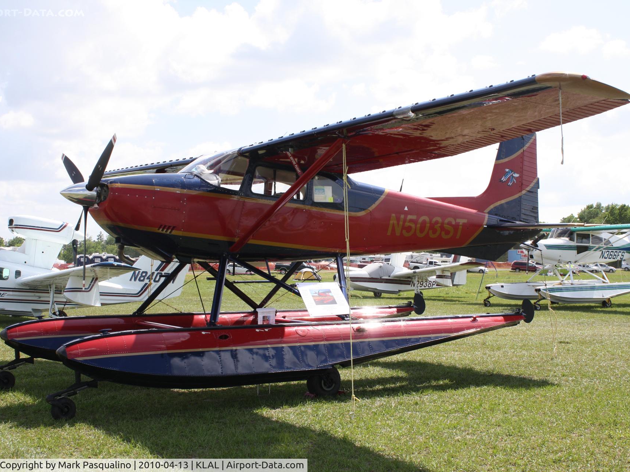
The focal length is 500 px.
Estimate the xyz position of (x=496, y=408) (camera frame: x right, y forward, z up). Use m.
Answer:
(2.15, 5.97, -2.04)

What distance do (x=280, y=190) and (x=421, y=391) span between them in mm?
3466

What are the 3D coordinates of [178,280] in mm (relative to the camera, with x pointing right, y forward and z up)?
(-4264, 15621, -1372)

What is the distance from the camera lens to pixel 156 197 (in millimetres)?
6526

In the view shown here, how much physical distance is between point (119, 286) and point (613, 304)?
1977cm

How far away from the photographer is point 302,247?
7.65 m

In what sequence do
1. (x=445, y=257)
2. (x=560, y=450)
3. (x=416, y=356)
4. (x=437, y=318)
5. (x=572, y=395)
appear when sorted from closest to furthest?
1. (x=560, y=450)
2. (x=572, y=395)
3. (x=437, y=318)
4. (x=416, y=356)
5. (x=445, y=257)

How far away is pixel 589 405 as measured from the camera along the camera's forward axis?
6029mm

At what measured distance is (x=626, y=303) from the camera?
22026 millimetres

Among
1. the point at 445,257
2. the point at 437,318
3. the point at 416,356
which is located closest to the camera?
the point at 437,318

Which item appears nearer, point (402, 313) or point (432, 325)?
point (432, 325)

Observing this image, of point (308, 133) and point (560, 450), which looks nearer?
point (560, 450)

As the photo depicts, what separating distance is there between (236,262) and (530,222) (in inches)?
238

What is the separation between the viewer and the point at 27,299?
1521 centimetres

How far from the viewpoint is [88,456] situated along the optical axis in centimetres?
444

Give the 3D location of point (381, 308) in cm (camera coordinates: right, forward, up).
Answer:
(127, 970, -140)

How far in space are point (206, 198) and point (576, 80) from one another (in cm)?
454

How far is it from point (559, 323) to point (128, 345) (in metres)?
12.7

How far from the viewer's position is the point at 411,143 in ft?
23.3

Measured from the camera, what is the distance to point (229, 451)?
4592mm

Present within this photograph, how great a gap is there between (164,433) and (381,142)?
456cm

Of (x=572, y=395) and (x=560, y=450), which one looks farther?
(x=572, y=395)

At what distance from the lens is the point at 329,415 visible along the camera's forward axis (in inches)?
226
